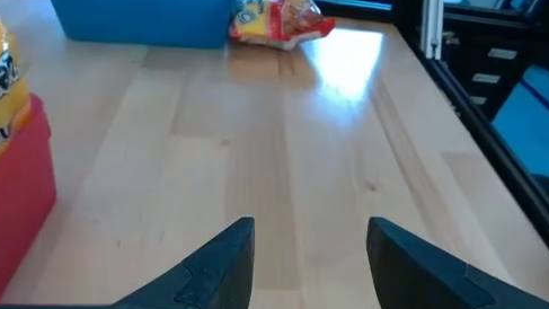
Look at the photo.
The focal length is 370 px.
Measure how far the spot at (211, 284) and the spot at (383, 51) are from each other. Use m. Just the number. 0.469
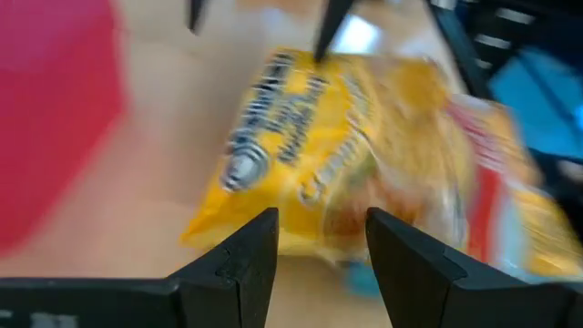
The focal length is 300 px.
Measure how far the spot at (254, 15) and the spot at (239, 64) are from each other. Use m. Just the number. 0.082
